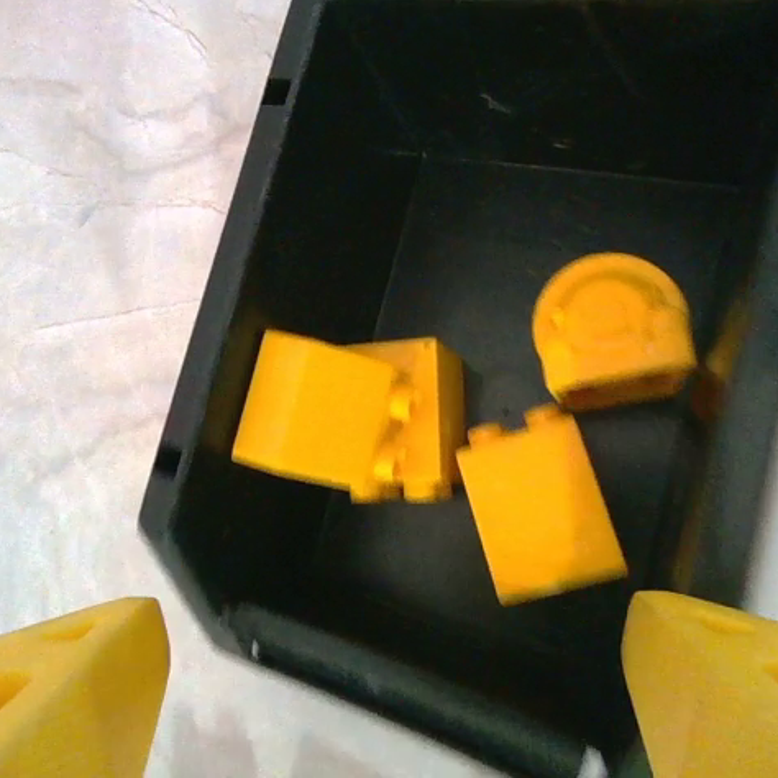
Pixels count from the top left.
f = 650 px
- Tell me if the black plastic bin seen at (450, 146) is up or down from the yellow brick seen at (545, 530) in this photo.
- up
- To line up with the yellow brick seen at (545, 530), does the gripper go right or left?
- right
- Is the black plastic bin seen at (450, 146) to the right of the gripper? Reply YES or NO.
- YES
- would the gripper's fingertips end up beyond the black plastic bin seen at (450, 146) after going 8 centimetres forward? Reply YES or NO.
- NO
